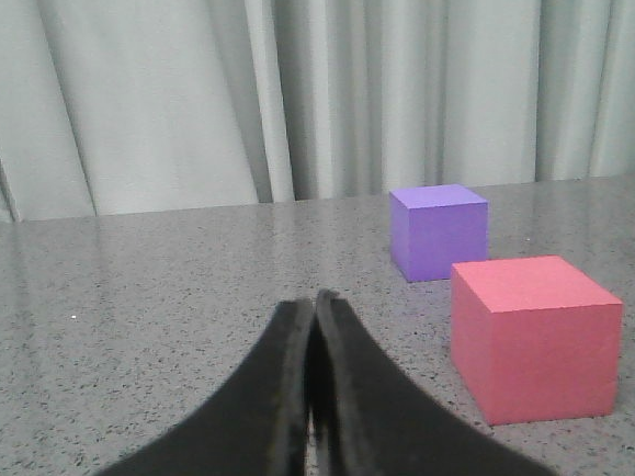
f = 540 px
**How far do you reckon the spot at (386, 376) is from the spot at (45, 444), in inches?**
9.7

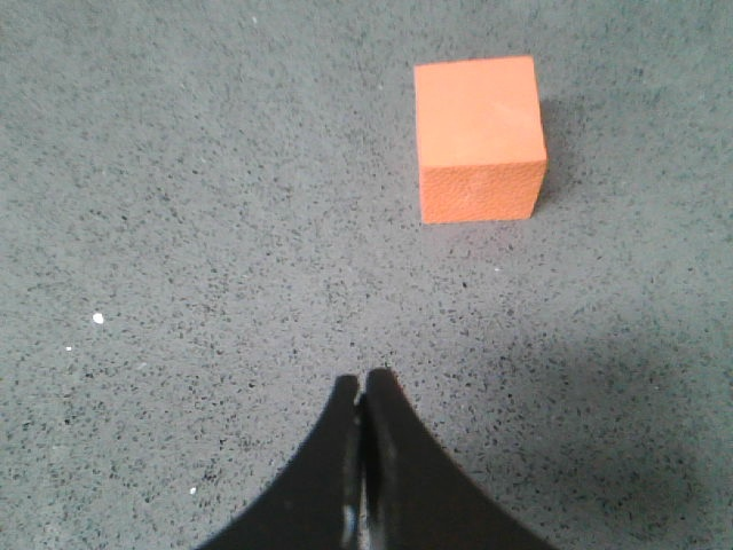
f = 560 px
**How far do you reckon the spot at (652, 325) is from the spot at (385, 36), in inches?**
9.7

